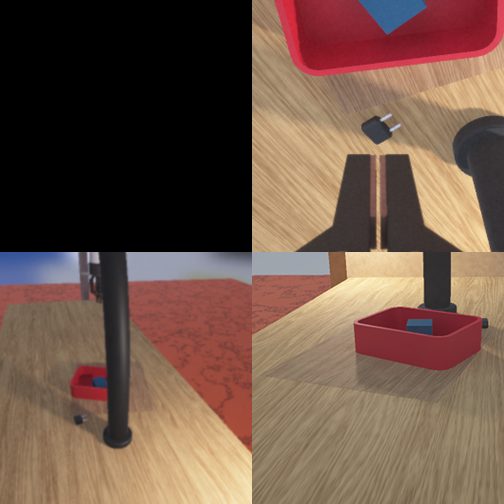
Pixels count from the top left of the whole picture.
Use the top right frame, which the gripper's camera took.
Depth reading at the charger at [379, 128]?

49.3 centimeters

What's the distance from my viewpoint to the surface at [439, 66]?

45.8 centimeters

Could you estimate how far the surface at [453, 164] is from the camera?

55.2 centimeters

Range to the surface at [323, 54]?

42.0 centimeters

